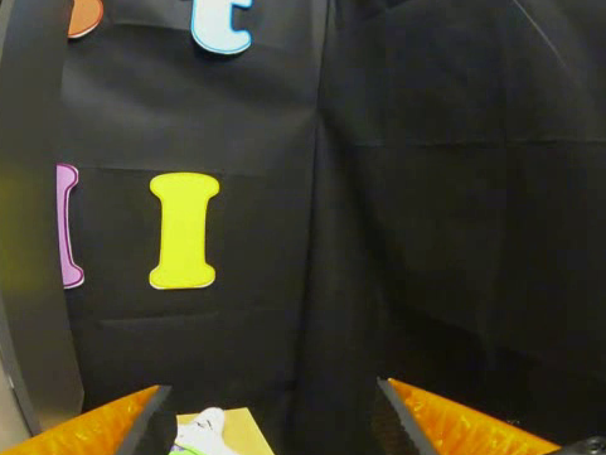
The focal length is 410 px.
How far from the camera would you say point column 207, row 284 is in cm? Round it. -> 100 cm.
Work out how far point column 49, row 48 is from the camera's viewpoint. (in cm) Round it. -> 45 cm.
Farther one, point column 464, row 219 or point column 311, row 88? -> Point column 311, row 88.
How far is point column 562, row 289 from where the picture was taken in cm? Round it. -> 52 cm.
Could you work out the distance between point column 562, row 289 and point column 464, row 219 in cm? Round it. -> 24 cm.
